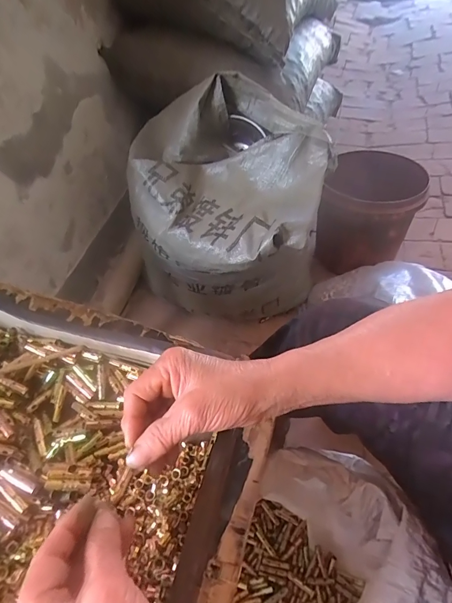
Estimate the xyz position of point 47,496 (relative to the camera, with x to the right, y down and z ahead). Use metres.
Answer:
(-0.163, 0.178, 0.329)

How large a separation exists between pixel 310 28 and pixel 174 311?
34.97 inches

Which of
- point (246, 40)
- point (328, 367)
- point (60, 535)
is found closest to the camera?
point (60, 535)

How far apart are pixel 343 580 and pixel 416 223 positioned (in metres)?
1.029

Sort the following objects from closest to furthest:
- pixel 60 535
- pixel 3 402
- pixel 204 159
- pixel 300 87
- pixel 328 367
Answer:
pixel 60 535, pixel 328 367, pixel 3 402, pixel 204 159, pixel 300 87

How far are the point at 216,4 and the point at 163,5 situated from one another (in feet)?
0.434

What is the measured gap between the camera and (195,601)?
1.008 feet

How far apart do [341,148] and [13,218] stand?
1392 millimetres

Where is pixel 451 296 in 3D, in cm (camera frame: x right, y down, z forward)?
(20.6, -0.5, 32.8)

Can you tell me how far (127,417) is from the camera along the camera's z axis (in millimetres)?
276

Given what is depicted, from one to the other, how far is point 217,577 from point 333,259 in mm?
841

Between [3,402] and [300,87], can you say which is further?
[300,87]

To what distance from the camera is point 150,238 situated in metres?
0.698

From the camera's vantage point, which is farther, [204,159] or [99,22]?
[99,22]

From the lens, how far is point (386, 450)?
1.324 feet

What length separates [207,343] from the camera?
41.54 inches

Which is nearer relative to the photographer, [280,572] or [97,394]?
[97,394]

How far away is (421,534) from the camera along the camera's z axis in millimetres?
417

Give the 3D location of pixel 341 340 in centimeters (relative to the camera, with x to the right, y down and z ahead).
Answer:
(9.9, 3.4, 31.0)

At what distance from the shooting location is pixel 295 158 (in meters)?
0.597

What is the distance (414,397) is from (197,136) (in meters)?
0.544

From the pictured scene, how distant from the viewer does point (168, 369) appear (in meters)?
0.283

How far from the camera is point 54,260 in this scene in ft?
2.687
